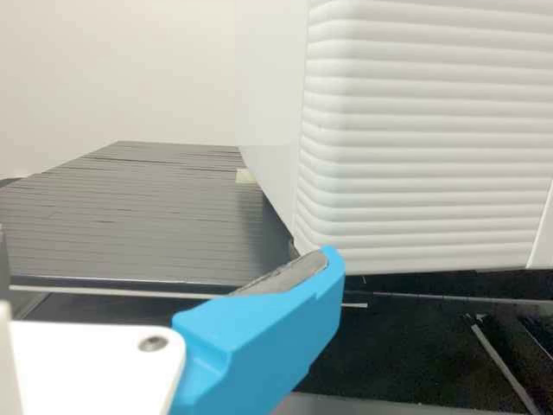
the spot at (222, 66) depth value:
24.3 in
